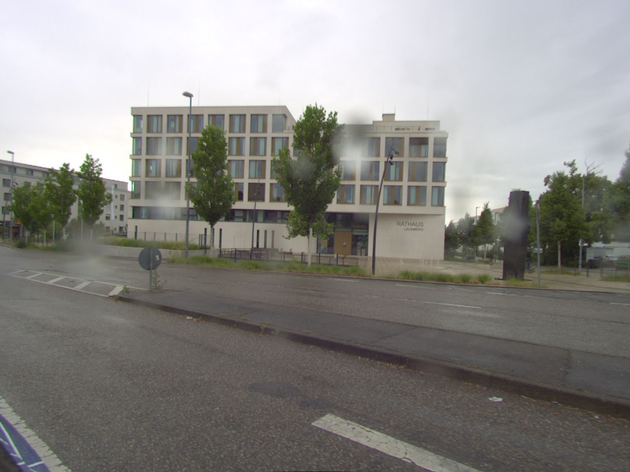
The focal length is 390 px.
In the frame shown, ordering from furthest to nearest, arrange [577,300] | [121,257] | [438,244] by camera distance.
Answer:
[438,244], [121,257], [577,300]

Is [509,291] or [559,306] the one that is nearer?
[559,306]

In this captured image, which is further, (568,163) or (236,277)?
(568,163)

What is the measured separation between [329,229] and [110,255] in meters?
16.9

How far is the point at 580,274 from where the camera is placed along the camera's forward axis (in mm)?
29781

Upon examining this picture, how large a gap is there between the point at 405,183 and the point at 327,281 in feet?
137

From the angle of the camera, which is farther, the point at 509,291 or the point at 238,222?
the point at 238,222

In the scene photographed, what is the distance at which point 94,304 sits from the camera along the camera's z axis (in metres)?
8.90

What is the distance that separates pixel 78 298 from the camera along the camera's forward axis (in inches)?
392

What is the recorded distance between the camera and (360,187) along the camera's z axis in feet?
181

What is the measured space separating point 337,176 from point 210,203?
7.52 meters

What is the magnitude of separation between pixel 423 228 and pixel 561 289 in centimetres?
4149

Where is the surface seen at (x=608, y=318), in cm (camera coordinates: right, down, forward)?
(559, 153, 749)

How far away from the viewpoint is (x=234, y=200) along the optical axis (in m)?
23.6

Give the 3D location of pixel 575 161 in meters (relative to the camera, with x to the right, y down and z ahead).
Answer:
(37.61, -10.57, 56.77)

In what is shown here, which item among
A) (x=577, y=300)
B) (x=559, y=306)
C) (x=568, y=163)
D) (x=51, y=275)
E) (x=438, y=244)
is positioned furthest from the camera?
(x=568, y=163)

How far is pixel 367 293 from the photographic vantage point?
443 inches

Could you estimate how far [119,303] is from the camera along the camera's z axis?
9.18m

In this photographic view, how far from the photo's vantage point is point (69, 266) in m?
20.4

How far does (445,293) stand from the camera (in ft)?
38.0

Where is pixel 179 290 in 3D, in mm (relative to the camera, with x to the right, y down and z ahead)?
(-3994, 1562, 11613)

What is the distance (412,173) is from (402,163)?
1.89 m

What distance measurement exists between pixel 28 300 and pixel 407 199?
49.2 m
